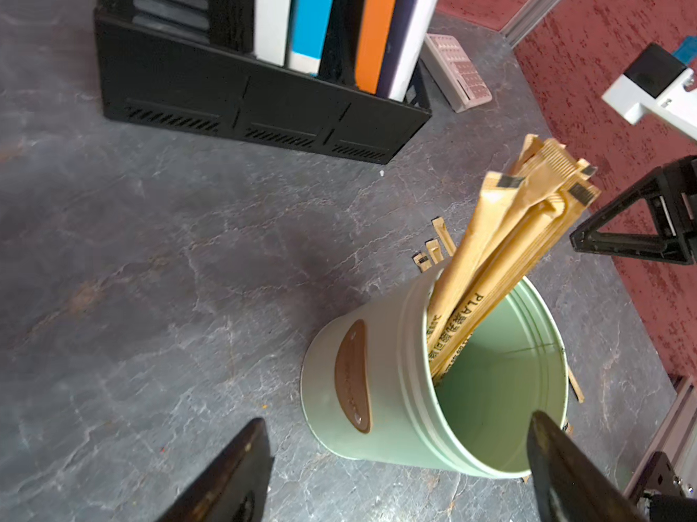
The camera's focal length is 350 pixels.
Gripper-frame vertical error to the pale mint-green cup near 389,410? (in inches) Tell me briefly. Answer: Move 2.5 inches down.
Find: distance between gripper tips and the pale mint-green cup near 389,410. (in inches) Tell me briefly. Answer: Around 3.3 inches to the pale mint-green cup near 389,410.
